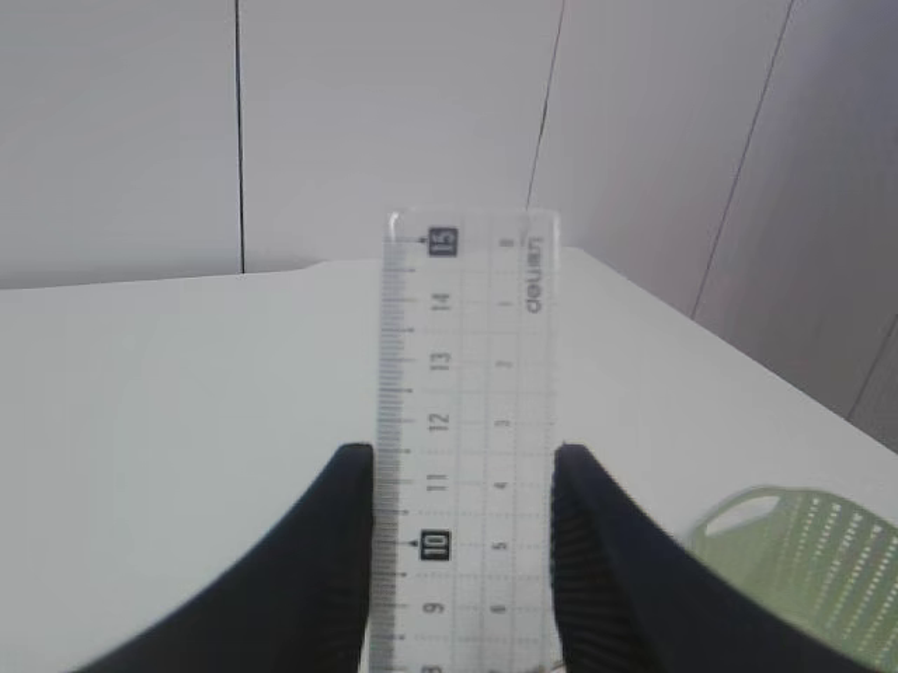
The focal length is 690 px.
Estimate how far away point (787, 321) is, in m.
1.38
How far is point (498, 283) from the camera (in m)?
0.12
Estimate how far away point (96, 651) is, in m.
0.38
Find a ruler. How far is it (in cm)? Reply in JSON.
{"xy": [466, 400], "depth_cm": 11.6}
